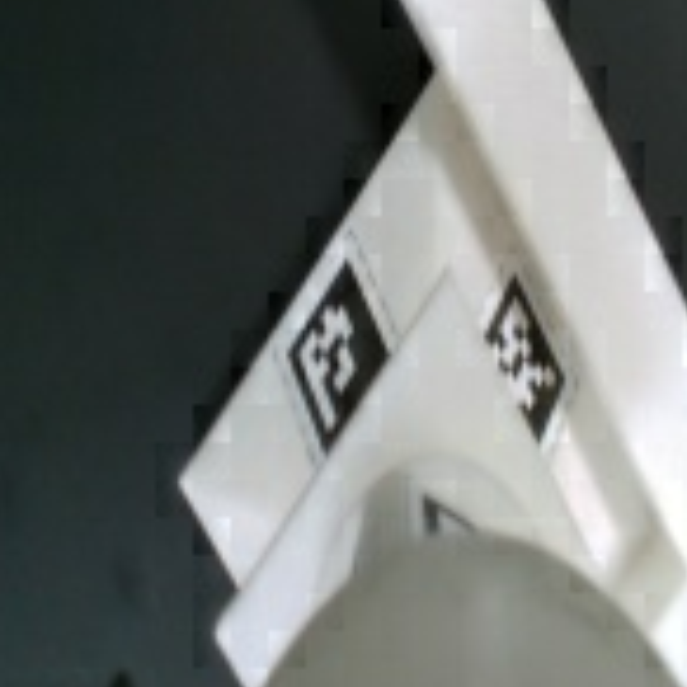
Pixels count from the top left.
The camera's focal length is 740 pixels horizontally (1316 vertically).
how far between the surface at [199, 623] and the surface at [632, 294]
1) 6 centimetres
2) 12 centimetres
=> 2
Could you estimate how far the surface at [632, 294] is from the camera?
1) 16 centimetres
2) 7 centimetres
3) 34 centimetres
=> 1
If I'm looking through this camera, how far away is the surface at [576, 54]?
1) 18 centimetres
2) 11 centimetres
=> 1
